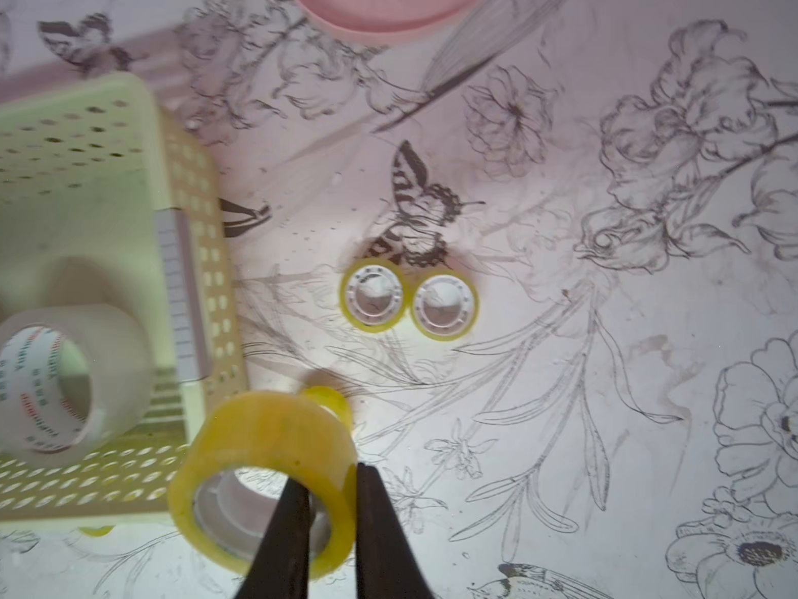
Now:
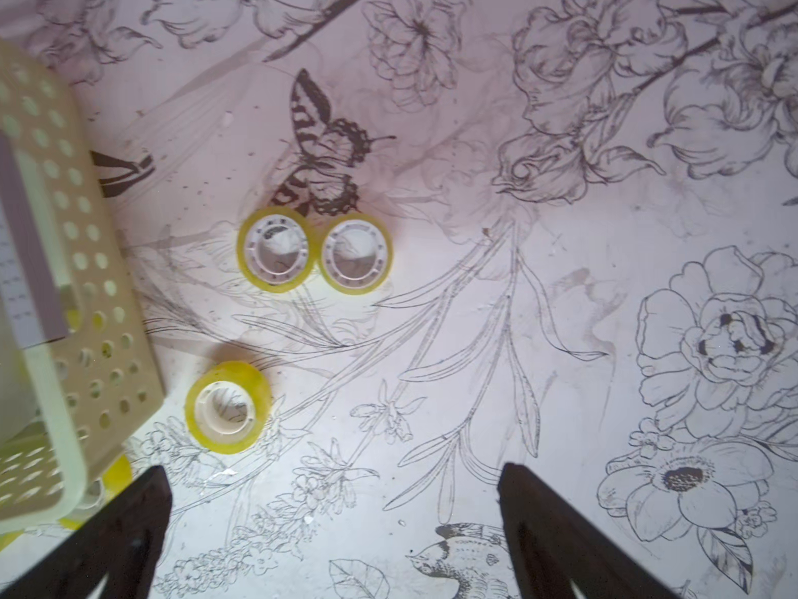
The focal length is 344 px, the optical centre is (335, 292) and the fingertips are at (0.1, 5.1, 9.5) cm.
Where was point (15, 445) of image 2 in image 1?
[124, 440]
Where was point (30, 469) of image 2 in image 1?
[148, 468]
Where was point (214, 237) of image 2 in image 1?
[315, 277]
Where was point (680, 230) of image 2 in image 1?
[764, 307]
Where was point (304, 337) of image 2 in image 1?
[387, 372]
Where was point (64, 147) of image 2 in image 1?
[207, 207]
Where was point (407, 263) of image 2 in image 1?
[488, 315]
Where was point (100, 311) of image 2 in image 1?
[220, 347]
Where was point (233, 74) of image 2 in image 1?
[345, 141]
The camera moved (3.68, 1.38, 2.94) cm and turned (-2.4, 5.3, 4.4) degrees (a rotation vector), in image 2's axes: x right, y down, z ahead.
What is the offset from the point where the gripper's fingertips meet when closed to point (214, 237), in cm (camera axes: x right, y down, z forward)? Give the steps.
Match in image 1: (315, 277)
Lens distortion: small
With the camera's turn undone = (315, 277) rotated by (2.4, -5.3, -4.4) degrees = (281, 265)
Disparity in x = 281 − 214 = 67 px
Pixels from centre = 281 − 335 = -54 px
Depth = (focal length × move right − pixels from centre × move ahead) / disparity = (344 × 3.68 − (-54) × 2.94) / 67 = (1265.92 − (-158.76)) / 67 = 1424.68 / 67 = 21.3 cm
Right of the camera ≈ -7.5 cm
Down from the camera ≈ -3.2 cm
Offset = (right, down, depth) − fingertips = (-7.5, -3.2, 21.3) − (0.1, 5.1, 9.5) = (-7.6, -8.3, 11.8) cm
Would the fingertips close on that exact spot? no
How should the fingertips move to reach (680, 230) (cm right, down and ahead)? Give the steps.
Match in image 1: (764, 307)
Lens distortion: small, but non-square pixels can throw off triangulation
Depth by eye ≈ 19.5 cm
Right of the camera ≈ 19.6 cm
Down from the camera ≈ -3.2 cm
Offset = (right, down, depth) − fingertips = (19.6, -3.2, 19.5) − (0.1, 5.1, 9.5) = (19.5, -8.3, 10.0) cm
Would the fingertips close on that exact spot? no
